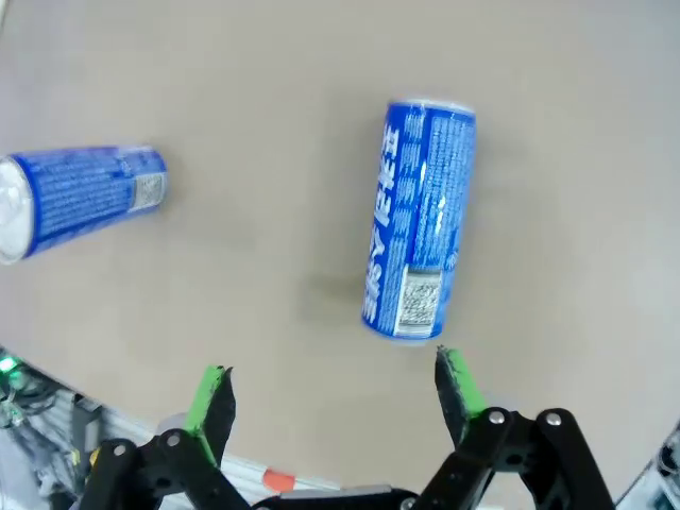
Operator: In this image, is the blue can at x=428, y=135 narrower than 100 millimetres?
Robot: yes
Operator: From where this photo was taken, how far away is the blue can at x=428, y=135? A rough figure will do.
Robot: 183 millimetres
